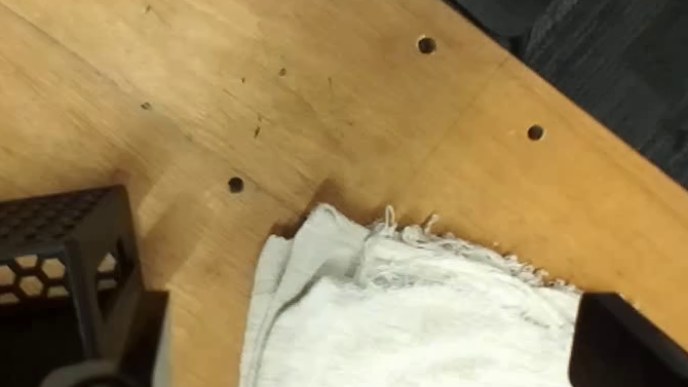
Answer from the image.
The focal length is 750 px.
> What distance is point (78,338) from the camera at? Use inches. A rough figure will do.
15 inches
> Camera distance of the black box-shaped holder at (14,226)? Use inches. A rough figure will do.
14 inches
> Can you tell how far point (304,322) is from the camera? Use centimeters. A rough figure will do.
44 centimeters
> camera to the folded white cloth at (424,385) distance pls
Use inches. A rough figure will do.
18 inches
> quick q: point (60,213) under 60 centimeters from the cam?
yes
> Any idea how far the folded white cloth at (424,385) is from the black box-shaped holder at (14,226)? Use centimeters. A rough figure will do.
26 centimeters
